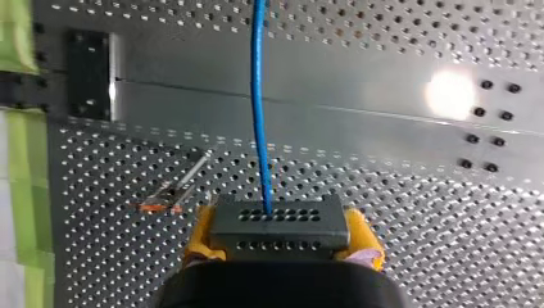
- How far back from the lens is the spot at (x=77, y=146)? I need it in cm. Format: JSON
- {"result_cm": 47.3}
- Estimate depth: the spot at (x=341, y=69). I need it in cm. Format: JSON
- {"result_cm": 42.8}
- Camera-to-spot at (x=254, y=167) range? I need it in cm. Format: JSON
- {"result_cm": 46.7}
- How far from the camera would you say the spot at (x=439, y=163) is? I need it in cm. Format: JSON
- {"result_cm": 45.1}
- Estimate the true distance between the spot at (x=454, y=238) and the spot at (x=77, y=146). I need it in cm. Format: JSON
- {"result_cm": 47.5}
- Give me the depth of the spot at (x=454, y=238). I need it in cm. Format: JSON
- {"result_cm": 47.6}
